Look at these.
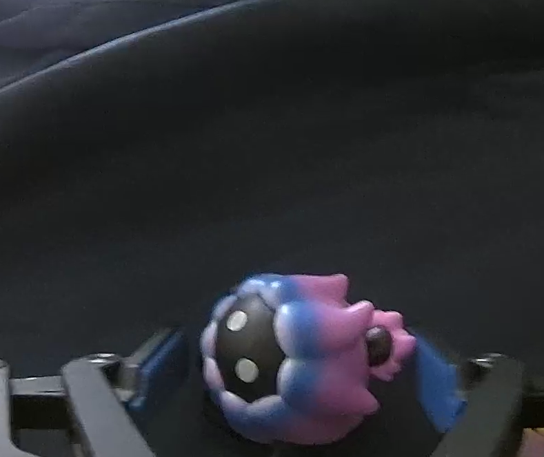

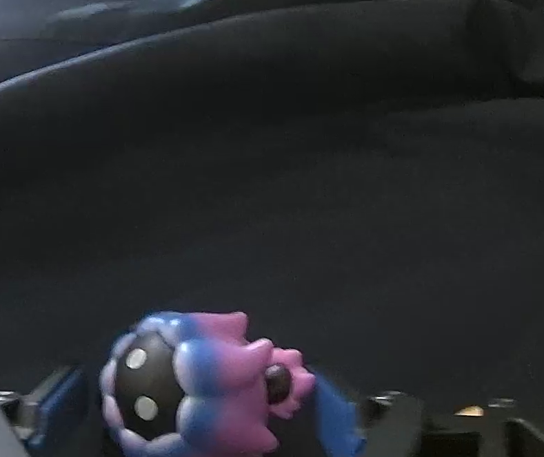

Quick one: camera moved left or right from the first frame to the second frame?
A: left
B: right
B
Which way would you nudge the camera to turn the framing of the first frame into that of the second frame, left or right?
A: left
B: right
B
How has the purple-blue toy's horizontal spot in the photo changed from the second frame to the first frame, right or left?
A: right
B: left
A
